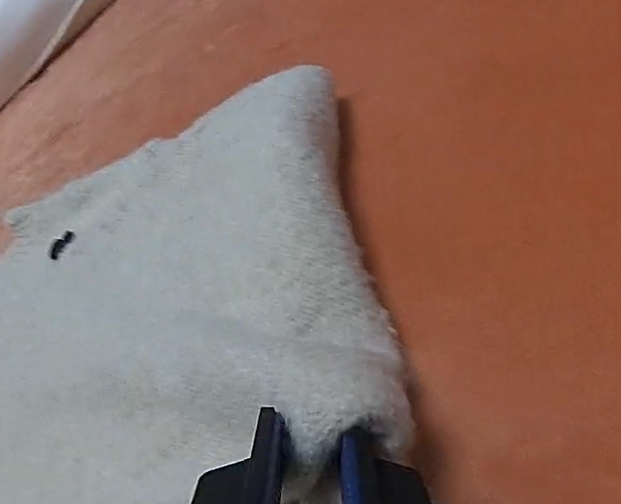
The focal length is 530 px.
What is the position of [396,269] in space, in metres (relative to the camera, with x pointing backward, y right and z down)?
(-0.185, 0.030, 0.006)

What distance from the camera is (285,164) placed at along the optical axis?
0.199 meters

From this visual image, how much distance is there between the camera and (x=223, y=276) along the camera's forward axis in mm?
187

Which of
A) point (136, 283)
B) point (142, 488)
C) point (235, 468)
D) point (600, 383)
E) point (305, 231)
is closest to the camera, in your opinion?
point (235, 468)

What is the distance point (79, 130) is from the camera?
414mm

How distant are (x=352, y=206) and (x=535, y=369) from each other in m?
0.100

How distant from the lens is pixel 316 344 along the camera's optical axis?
0.152 m

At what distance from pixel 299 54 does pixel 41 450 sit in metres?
0.253

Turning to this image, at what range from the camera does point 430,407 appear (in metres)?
0.150

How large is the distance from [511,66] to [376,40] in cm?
8.7

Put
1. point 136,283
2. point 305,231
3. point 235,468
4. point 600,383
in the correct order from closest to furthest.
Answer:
point 235,468 → point 600,383 → point 305,231 → point 136,283

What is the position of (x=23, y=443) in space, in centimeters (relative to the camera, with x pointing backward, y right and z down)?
(-19.6, -12.4, 8.0)

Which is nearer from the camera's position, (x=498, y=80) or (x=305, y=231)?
(x=305, y=231)

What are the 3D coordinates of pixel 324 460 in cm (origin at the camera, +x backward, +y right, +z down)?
(-12.1, 0.3, 4.9)

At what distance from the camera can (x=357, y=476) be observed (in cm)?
9.7

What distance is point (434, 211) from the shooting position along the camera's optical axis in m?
0.192

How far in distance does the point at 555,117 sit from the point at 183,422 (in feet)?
0.579

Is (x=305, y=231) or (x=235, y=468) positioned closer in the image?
(x=235, y=468)

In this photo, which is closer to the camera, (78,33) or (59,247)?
(59,247)

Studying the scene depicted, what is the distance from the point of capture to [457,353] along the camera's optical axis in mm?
156

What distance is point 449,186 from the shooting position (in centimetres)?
19.6

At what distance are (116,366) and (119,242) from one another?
2.75 inches

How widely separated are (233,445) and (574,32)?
0.745 feet
